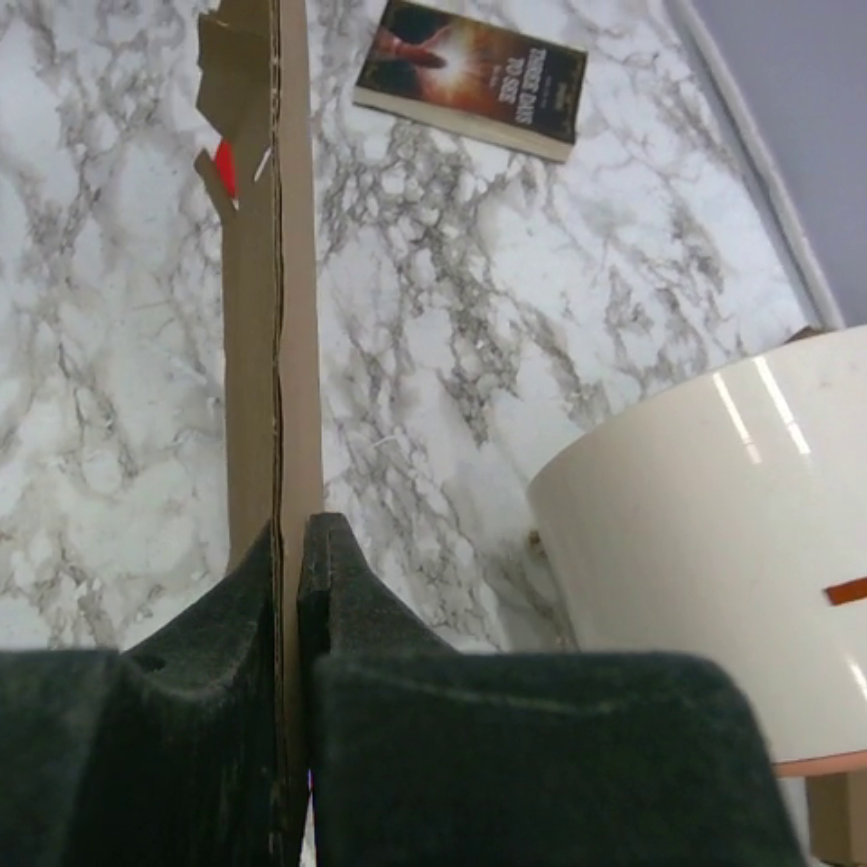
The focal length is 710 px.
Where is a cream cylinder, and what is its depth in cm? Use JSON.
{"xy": [727, 524], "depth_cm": 30.8}
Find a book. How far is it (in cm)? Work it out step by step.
Position in the image: (447, 71)
Edge pixels: (371, 49), (576, 108)
Size in the image = √((576 − 371)² + (108 − 49)²) = 213 px
Real size ≈ 20.4 cm
Depth = focal length × real size ÷ size in the image = 710 × 20.4 ÷ 213 = 68.0 cm
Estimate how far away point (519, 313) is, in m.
0.60
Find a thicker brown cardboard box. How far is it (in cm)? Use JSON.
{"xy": [864, 808], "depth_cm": 45.1}
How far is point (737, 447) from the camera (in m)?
0.31
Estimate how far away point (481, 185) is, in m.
0.65
